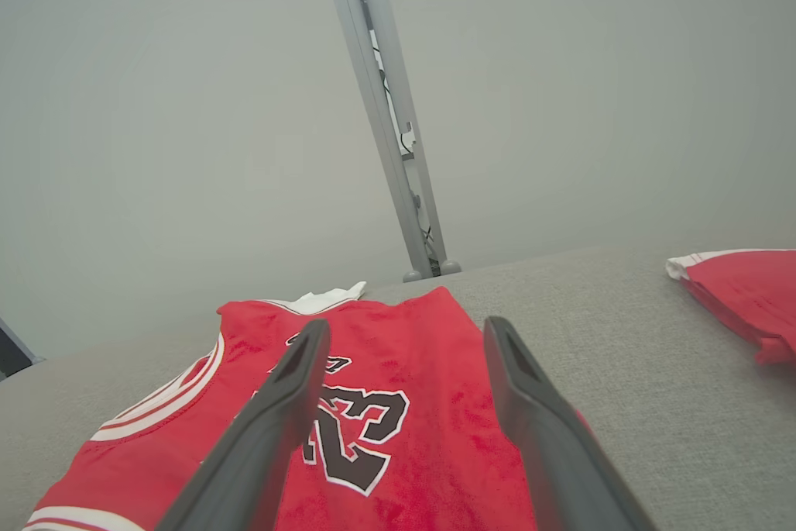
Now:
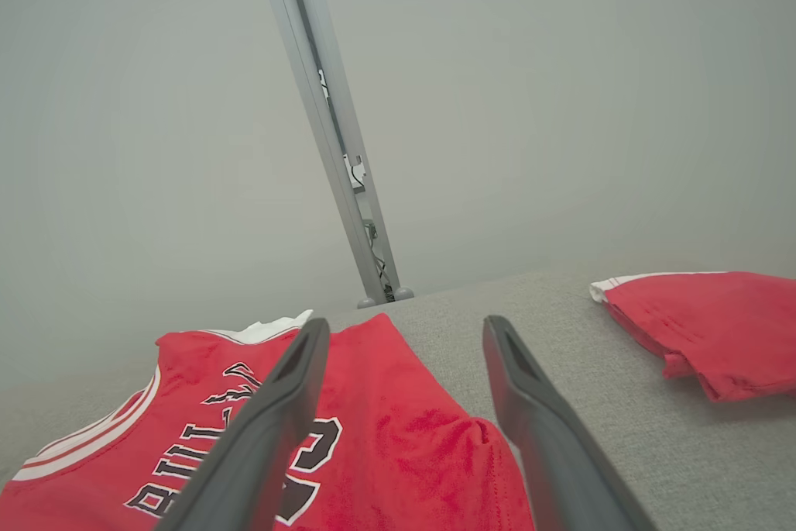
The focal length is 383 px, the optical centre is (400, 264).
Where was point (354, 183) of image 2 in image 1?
[402, 150]
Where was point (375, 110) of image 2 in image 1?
[425, 74]
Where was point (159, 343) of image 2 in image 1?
[220, 311]
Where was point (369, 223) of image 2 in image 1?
[415, 195]
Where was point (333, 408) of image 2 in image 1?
[397, 381]
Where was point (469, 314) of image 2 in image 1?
[531, 289]
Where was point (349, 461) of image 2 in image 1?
[420, 435]
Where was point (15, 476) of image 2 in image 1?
[93, 436]
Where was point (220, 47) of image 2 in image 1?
[268, 13]
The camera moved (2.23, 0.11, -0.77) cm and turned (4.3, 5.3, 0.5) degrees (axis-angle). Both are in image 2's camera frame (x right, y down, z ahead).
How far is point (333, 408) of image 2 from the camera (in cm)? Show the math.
Same point in image 1: (397, 381)
Lens distortion: small
Without the rotation = (397, 381) rotated by (-4.3, -5.3, -0.5) degrees = (362, 414)
Shift in x = 362 - 333 = 29 px
Pixels from centre = 362 - 400 = -38 px
Depth = (focal length * move right - pixels from centre * move ahead) / shift = (383 * 2.23 - (-38) * (-0.77)) / 29 = (854.09 - 29.26) / 29 = 824.83 / 29 = 28.4 cm
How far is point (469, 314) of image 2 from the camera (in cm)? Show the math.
Same point in image 1: (531, 289)
Lens distortion: small
Without the rotation = (531, 289) rotated by (-4.3, -5.3, -0.5) degrees = (494, 316)
Shift in x = 494 - 469 = 25 px
Pixels from centre = 494 - 400 = 94 px
Depth = (focal length * move right - pixels from centre * move ahead) / shift = (383 * 2.23 - 94 * (-0.77)) / 25 = (854.09 - (-72.38)) / 25 = 926.47 / 25 = 37.1 cm
